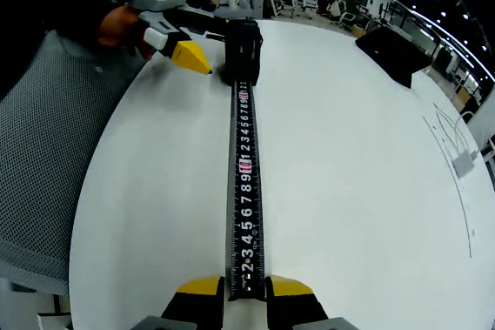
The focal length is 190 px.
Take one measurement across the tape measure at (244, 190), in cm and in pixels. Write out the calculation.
Physical span ≈ 2.3 cm
Endpoints: (230, 190), (261, 190)
Span in the image = 261 - 230 = 31 px
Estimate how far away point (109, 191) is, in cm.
15.8
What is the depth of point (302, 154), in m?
0.169
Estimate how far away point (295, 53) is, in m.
0.271
